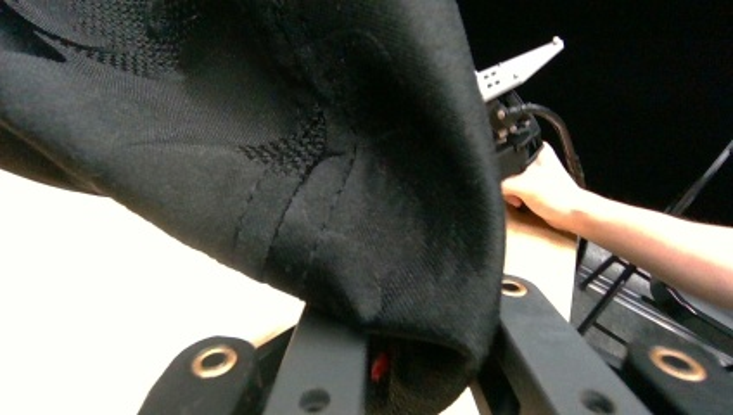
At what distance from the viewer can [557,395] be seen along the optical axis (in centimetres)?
5.3

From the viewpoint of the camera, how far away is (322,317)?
71 mm

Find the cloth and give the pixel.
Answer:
(303, 156)

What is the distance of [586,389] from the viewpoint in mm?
53
